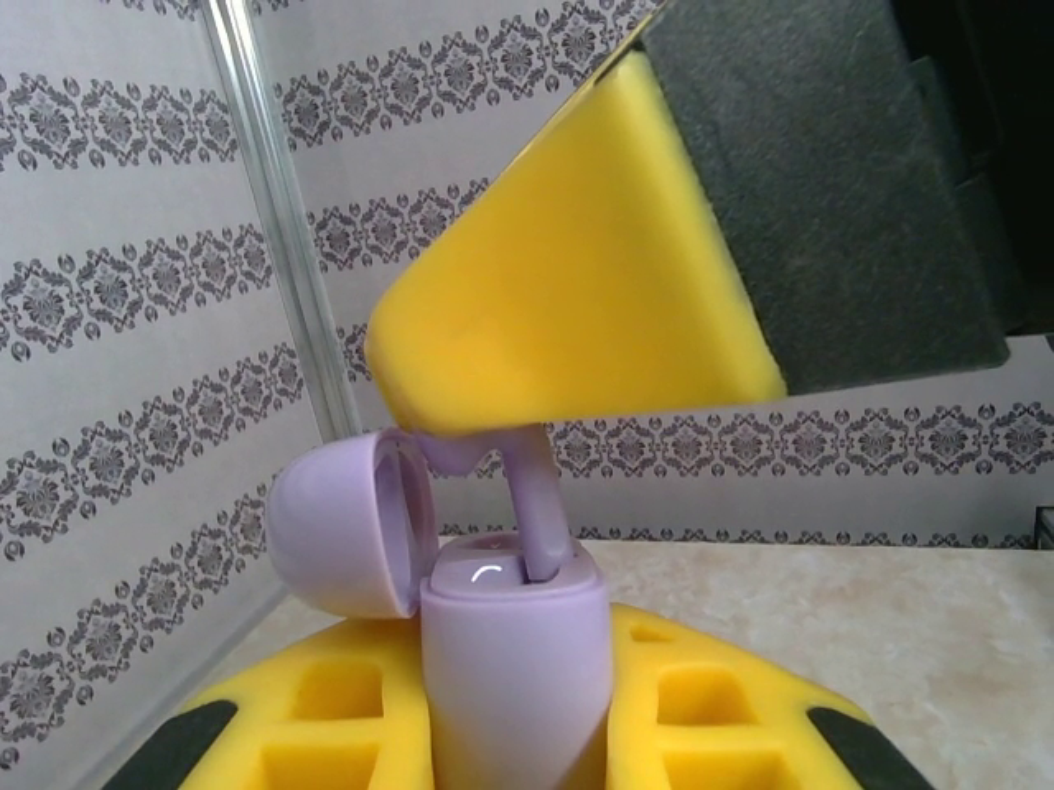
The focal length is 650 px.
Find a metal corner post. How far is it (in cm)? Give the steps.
Location: (257, 122)
Edge pixels: (262, 222), (303, 210)
Size in pixels = sqrt((303 - 262)^2 + (222 - 210)^2) = 43 px
Actual size: about 4.7 cm
Depth = focal length * actual size / size in pixels = 650 * 4.7 / 43 = 71.0 cm
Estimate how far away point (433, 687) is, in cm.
6.4
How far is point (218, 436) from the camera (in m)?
0.647
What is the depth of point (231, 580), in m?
0.654
